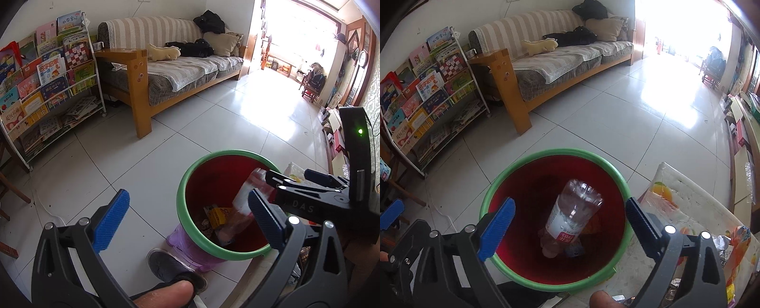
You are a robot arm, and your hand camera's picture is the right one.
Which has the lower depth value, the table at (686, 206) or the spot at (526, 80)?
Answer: The table at (686, 206).
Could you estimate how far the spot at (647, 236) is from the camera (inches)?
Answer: 2.7 in.
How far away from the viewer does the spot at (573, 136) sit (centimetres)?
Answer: 93.2 cm.
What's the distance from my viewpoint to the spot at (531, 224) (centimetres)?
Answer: 33.9 cm.
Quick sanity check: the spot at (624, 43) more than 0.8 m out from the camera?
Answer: Yes.
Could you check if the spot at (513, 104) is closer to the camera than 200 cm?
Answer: Yes.
